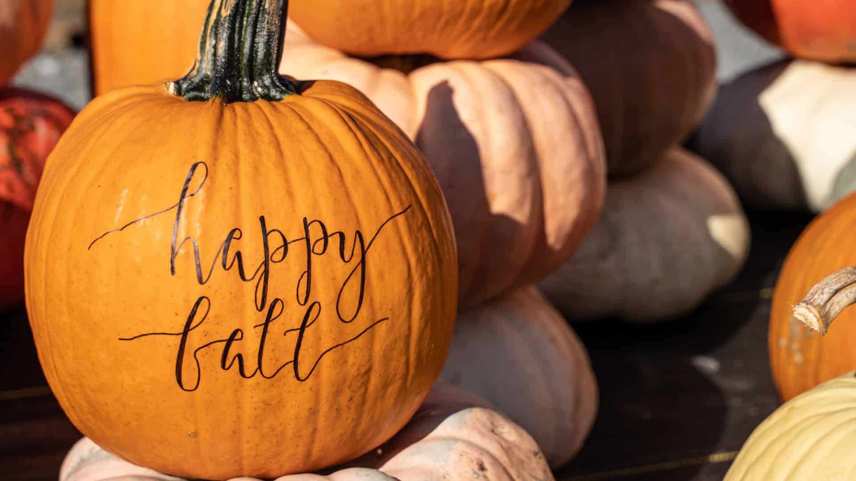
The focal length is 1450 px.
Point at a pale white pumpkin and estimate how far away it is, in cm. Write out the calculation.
Position in the image: (656, 245)
Edges: (561, 311), (733, 190)
Span in the image = sqrt((733 - 561)^2 + (311 - 190)^2) = 210 px
Physical span: about 20.0 cm
Depth = focal length * physical span / span in the image = 1450 * 20.0 / 210 = 138.1 cm
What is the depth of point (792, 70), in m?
1.609
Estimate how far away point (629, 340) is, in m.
1.385
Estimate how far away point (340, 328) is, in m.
0.824
